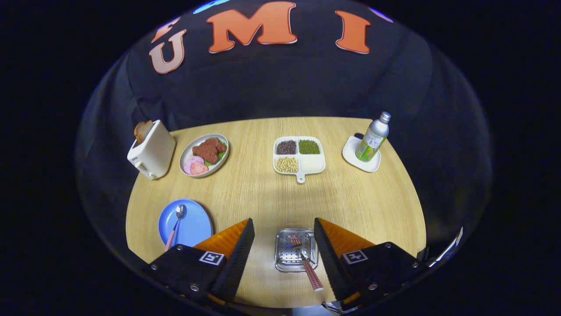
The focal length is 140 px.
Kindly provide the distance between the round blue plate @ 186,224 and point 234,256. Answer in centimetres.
~35.6 centimetres
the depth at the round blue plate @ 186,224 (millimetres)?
300 millimetres or so.
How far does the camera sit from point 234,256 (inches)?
I'd say 2.9 inches.
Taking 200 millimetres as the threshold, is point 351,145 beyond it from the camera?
yes
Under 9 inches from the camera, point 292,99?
no
